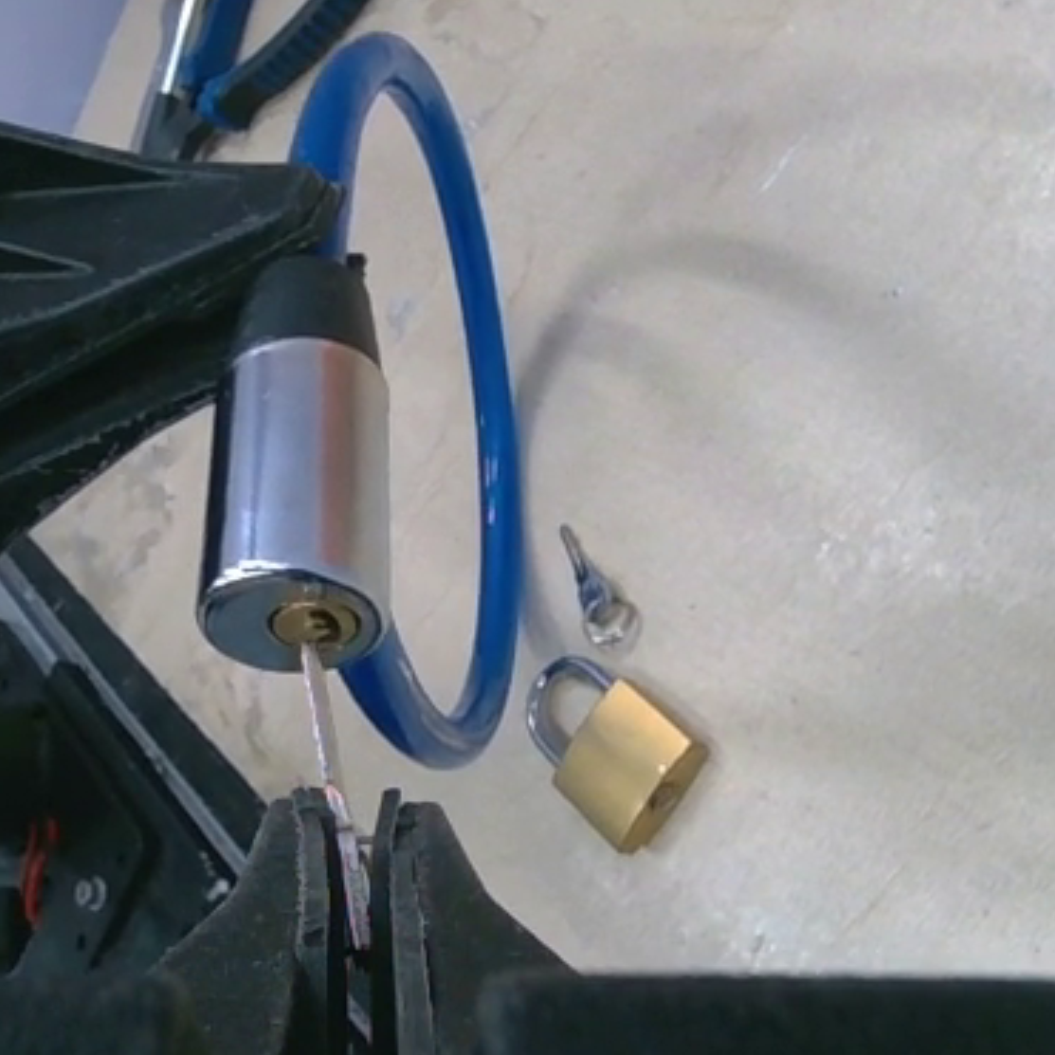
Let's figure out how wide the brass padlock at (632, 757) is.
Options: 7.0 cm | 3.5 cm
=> 3.5 cm
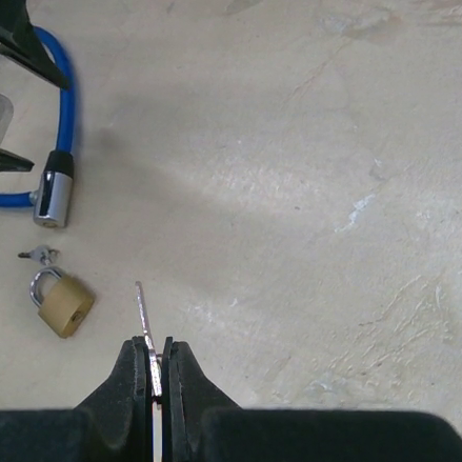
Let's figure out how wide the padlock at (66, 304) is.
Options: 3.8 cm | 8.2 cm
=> 3.8 cm
